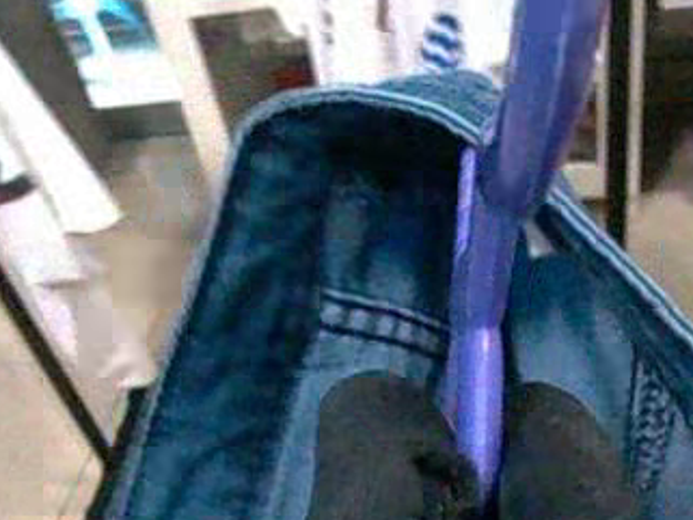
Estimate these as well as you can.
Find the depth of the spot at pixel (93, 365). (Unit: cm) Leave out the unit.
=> 93
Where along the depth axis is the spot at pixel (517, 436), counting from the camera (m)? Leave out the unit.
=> 0.08
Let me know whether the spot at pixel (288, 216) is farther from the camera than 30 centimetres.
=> no
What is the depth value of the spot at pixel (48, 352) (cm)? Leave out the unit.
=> 101
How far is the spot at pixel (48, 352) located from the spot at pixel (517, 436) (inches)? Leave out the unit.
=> 39
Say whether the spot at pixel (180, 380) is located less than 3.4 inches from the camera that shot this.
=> no
